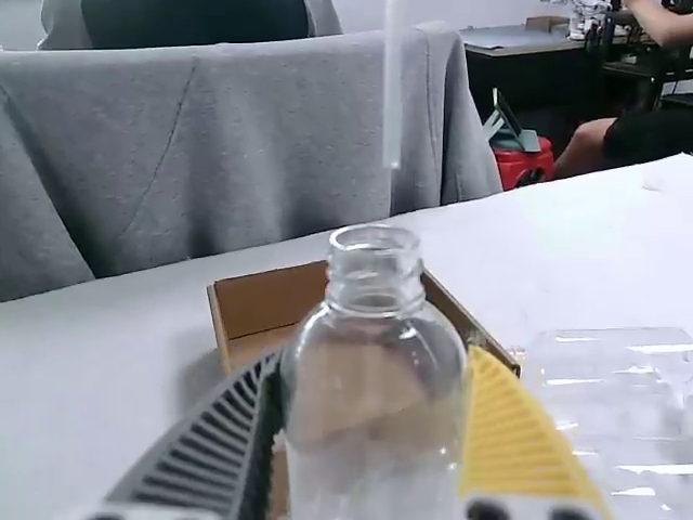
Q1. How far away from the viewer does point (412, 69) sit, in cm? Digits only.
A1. 48.1

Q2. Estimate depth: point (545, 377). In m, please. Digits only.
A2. 0.320

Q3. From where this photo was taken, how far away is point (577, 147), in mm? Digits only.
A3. 1323

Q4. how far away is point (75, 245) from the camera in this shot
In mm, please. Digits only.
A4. 439

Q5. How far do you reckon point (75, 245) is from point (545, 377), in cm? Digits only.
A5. 40.1

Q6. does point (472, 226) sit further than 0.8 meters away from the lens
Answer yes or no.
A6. no

